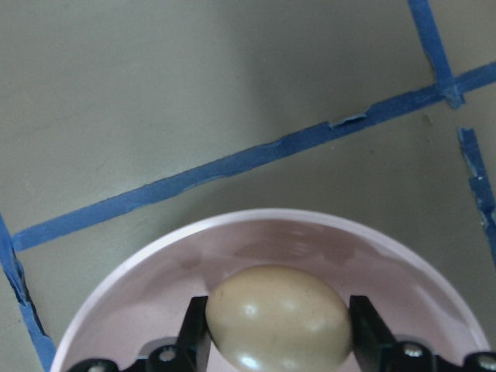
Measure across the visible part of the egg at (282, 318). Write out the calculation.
Actual size ≈ 5.3 cm
Edges: (206, 318), (349, 318)
Size in pixels = 349 - 206 = 143 px
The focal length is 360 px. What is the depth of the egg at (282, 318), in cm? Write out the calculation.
Distance from the camera = focal length × actual size / size in pixels = 360 × 5.3 / 143 = 13.3 cm
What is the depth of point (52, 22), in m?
0.174
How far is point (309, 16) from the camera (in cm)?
17.6
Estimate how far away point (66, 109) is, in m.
0.177
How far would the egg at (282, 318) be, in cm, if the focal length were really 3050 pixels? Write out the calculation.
Distance from the camera = focal length × actual size / size in pixels = 3050 × 5.3 / 143 = 113.0 cm
